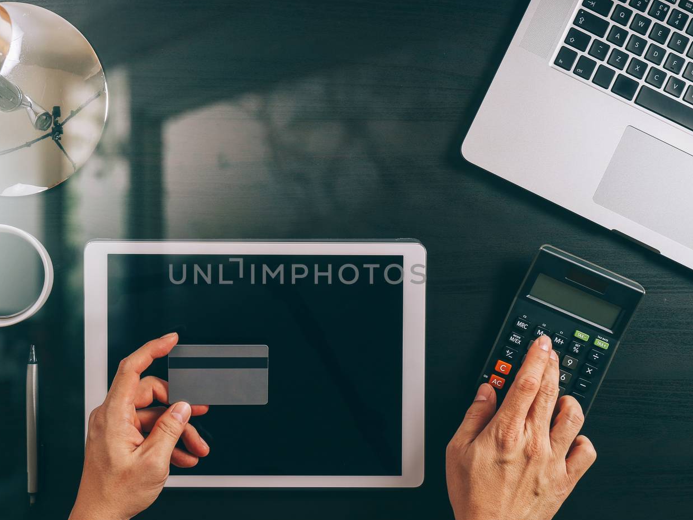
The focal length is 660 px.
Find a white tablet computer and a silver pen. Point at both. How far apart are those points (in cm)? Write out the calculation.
White tablet computer: pixel (274, 353), depth: about 57.8 cm
Silver pen: pixel (31, 423), depth: about 57.3 cm
Gap across the image: about 22.1 cm
Depth gap = 57.8 - 57.3 = 0.5 cm
Straight-line distance = sqrt(gap across the image^2 + depth gap^2) = sqrt(22.1^2 + 0.5^2) = 22.1 cm
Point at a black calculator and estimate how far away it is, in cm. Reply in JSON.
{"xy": [568, 323], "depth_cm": 57.2}
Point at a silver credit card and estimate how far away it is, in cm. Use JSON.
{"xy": [219, 374], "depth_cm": 57.7}
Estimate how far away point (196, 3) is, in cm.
58.9
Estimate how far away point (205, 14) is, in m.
0.588
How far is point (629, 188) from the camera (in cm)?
57.2
